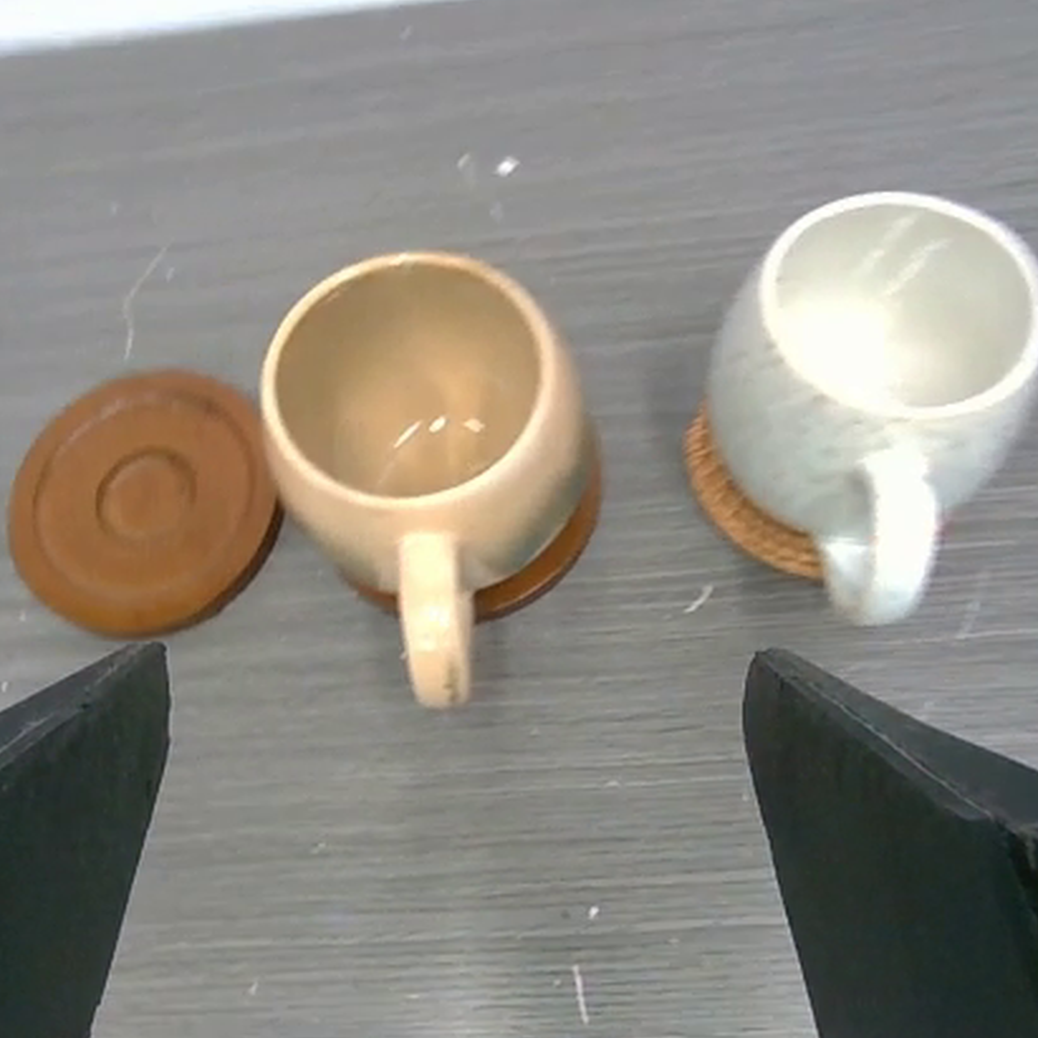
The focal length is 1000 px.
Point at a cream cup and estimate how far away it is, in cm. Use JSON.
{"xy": [885, 339], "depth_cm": 33.3}
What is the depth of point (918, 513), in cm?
26.3
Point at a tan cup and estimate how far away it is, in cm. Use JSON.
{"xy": [423, 415], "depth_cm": 35.9}
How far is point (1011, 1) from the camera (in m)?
0.429
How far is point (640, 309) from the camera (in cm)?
39.5
